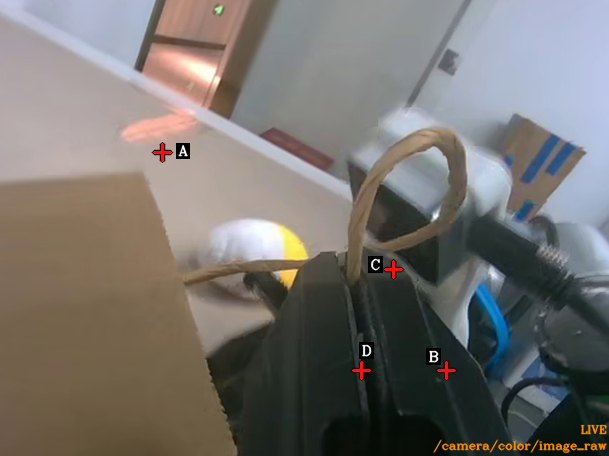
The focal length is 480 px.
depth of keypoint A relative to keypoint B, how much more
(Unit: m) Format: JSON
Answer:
{"answer_m": 0.483}
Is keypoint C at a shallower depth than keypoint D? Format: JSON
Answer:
{"answer": false}
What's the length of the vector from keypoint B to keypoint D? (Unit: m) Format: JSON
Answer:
{"answer_m": 0.012}
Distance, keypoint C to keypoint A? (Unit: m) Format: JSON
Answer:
{"answer_m": 0.507}
